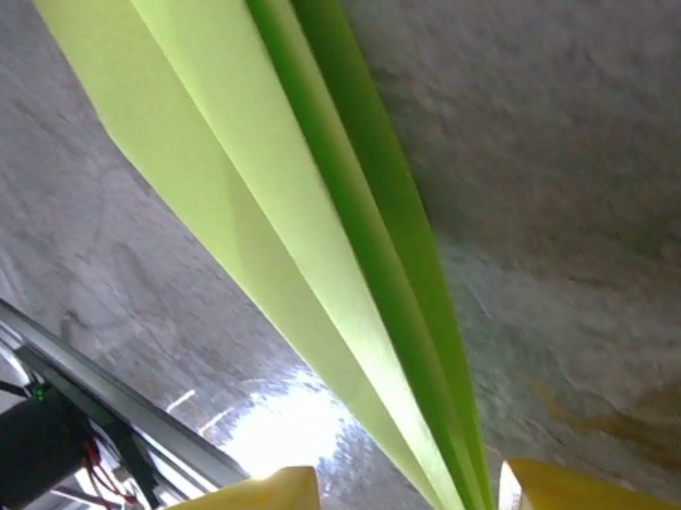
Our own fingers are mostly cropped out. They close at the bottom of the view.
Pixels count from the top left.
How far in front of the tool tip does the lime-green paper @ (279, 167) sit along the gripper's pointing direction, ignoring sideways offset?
0.013 m

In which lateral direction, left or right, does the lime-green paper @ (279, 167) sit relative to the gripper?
Left

